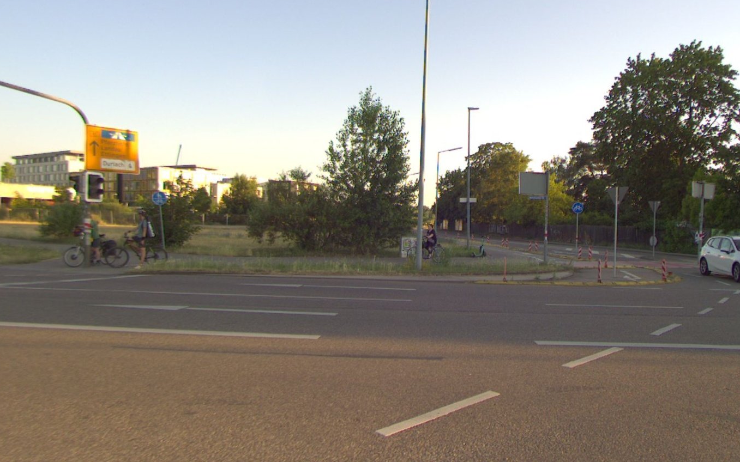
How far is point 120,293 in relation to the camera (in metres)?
12.1

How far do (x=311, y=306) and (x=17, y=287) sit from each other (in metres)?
7.36

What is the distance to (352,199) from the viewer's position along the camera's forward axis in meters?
27.5

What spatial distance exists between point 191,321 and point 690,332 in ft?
25.3

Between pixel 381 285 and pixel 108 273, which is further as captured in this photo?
pixel 108 273

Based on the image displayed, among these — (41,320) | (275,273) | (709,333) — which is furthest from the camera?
(275,273)

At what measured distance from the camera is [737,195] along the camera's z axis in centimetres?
3905

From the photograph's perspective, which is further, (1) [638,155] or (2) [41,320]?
(1) [638,155]

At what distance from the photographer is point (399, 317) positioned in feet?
29.8

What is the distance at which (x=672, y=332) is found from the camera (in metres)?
7.93

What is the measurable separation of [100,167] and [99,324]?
12.7 meters

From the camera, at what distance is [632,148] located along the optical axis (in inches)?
2042

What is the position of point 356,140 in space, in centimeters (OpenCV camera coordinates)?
(-60, -429, 2684)

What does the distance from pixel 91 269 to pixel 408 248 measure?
531 inches

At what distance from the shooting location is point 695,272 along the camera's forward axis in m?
20.5

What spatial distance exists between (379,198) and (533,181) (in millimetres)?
7598

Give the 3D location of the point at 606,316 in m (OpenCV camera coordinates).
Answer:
(4.30, 1.49, 9.50)

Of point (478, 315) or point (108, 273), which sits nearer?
point (478, 315)

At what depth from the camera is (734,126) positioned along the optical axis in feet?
169

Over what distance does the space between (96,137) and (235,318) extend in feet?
43.5

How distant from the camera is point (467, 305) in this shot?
420 inches

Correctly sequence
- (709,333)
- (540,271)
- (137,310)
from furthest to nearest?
(540,271), (137,310), (709,333)

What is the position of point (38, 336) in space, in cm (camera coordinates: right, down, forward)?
(-426, 132, 744)
